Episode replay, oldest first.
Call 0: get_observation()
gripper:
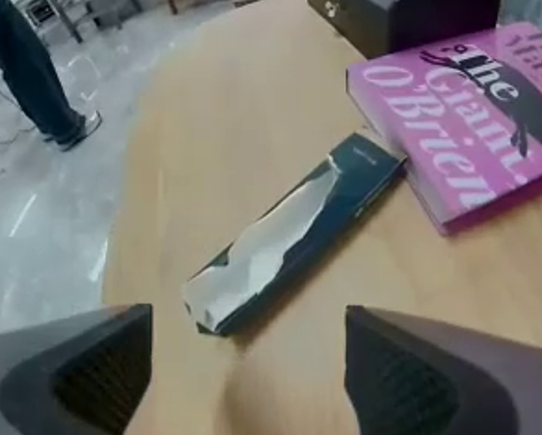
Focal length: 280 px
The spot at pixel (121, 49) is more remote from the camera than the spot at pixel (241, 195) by 133.0 centimetres.
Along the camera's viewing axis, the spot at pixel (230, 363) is 16.7 centimetres out.
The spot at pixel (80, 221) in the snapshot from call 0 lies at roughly 87.3 centimetres from the camera.
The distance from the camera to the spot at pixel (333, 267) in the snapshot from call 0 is 18.1 centimetres.
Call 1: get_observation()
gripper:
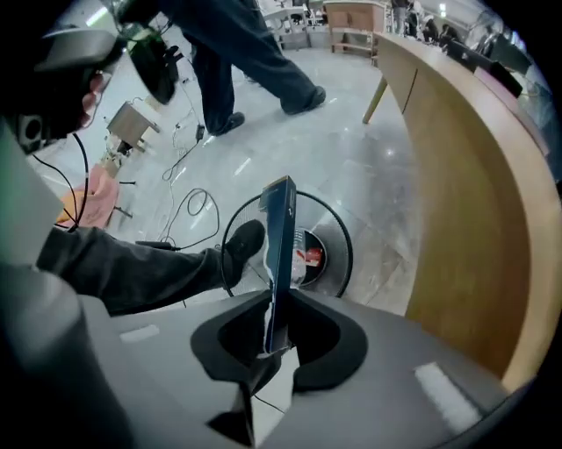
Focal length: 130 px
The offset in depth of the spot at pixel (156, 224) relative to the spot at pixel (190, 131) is -18.1 centimetres.
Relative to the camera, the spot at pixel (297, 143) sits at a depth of 58.6 centimetres.
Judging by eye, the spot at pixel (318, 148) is 54.7 centimetres from the camera.
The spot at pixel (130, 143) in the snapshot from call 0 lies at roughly 29.2 centimetres from the camera.
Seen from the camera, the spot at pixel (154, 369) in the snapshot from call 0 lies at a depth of 17.3 centimetres.
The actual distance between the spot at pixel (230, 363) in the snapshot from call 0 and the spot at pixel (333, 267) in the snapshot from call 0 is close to 8.8 centimetres.
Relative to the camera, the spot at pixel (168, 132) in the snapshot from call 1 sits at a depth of 119.9 centimetres.
